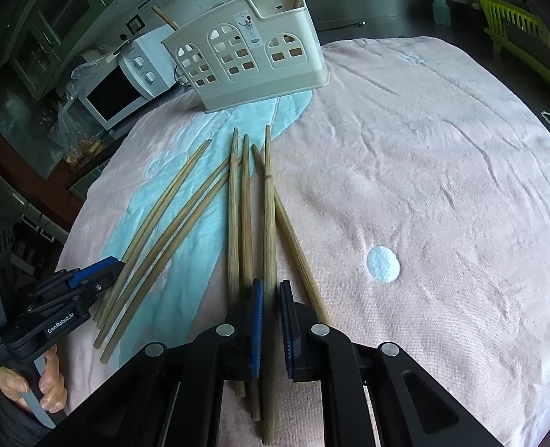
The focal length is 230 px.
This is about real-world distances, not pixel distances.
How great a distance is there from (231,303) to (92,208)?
0.366 meters

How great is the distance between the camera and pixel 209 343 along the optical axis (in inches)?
2.62

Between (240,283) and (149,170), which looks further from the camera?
(149,170)

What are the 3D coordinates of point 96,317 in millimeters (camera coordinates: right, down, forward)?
(-186, 97, 170)

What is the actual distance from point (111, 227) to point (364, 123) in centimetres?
31.5

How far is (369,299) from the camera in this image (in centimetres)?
10.8

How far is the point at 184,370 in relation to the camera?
53mm

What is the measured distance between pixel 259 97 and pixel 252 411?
0.325 m

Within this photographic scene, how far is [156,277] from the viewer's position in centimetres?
17.0

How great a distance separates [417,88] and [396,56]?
12.9 centimetres

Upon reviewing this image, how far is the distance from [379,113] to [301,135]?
80 mm

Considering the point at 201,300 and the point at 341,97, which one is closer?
the point at 201,300

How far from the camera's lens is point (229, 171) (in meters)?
0.203

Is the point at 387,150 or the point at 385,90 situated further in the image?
the point at 385,90

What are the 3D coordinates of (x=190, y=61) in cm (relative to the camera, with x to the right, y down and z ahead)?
(-11.4, -22.3, 24.1)

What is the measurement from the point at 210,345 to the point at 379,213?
0.117m

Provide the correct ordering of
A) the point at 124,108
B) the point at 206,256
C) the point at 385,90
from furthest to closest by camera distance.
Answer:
the point at 124,108 > the point at 385,90 > the point at 206,256

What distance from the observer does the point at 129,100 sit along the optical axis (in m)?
0.651

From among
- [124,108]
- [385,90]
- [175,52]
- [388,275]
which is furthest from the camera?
[124,108]

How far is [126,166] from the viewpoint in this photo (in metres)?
0.340

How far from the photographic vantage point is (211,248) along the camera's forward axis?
0.165 metres

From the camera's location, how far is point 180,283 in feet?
0.518

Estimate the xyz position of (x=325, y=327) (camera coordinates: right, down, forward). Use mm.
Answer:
(19, 38, 76)
